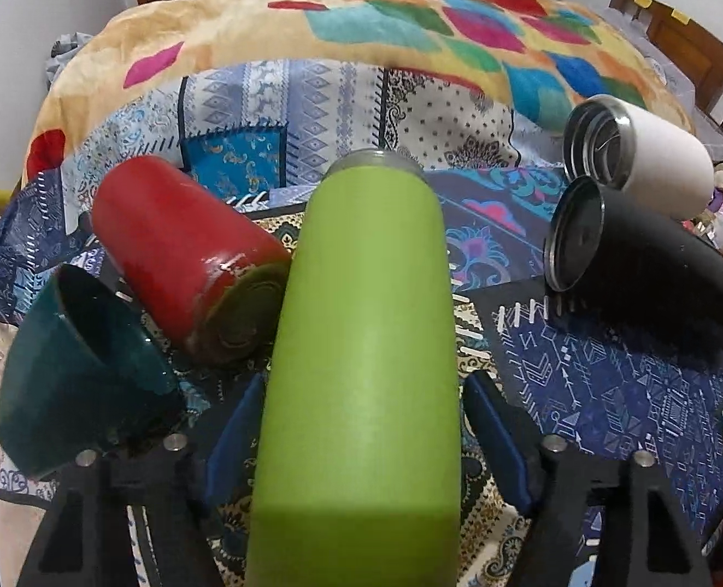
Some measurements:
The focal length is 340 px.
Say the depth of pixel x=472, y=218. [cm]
approximately 18.9 centimetres
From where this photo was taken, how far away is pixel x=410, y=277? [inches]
approximately 4.0 inches
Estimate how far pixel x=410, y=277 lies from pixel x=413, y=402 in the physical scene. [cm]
approximately 3.8 centimetres
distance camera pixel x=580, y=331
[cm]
approximately 15.3 centimetres
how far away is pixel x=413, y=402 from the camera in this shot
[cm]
approximately 8.1 centimetres
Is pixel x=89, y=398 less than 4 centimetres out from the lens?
no
